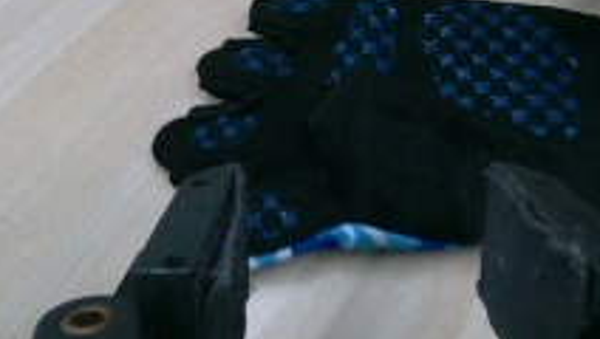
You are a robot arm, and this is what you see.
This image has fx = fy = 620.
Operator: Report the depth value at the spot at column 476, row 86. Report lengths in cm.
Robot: approximately 16.6 cm
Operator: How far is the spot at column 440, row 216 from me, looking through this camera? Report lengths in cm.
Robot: approximately 14.6 cm
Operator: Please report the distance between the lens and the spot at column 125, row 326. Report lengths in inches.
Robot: approximately 2.6 in
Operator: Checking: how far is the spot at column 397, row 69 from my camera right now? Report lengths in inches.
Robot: approximately 6.7 in
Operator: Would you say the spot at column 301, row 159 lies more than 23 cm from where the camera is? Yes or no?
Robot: no
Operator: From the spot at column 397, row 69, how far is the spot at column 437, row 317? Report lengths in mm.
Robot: approximately 68 mm
